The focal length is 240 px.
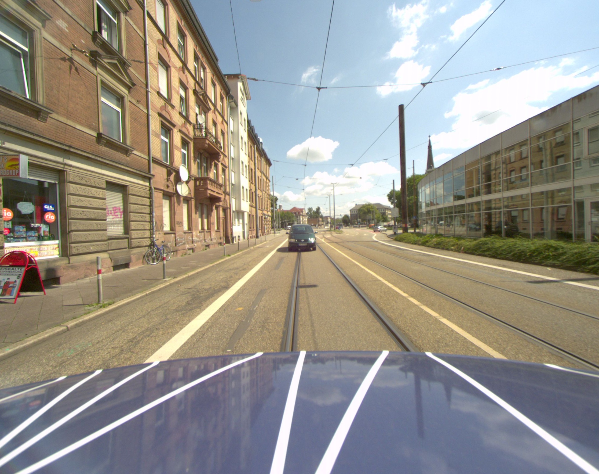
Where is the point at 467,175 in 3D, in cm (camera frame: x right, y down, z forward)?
(1362, -498, 1934)

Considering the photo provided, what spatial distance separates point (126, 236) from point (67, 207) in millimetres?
2676

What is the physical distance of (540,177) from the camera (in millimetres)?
13054

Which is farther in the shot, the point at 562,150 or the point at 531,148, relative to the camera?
the point at 562,150

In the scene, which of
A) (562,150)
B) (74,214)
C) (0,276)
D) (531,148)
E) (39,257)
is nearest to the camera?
(0,276)

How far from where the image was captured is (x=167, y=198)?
1320 centimetres

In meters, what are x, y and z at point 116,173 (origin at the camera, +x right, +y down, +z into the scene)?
(-6.90, -2.39, 9.28)

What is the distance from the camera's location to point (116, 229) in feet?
31.3

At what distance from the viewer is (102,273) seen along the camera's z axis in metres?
8.56

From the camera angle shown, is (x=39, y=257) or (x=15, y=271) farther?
(x=39, y=257)

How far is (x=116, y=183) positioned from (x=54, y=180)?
215cm

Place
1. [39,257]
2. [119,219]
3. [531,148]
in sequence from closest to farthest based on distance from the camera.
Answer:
[39,257], [119,219], [531,148]

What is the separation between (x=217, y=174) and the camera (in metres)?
20.6

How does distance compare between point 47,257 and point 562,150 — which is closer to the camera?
point 47,257

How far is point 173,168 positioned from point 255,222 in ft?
73.5

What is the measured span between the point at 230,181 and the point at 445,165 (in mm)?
20870

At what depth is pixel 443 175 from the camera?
76.6 feet

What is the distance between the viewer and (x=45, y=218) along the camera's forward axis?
702cm

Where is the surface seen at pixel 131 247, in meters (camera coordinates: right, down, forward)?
(-6.75, 0.41, 9.99)

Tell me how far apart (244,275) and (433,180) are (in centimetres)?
2543

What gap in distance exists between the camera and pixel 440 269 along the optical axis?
8.14m

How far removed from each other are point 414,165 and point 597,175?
33.4 m

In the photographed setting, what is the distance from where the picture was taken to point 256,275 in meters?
8.86
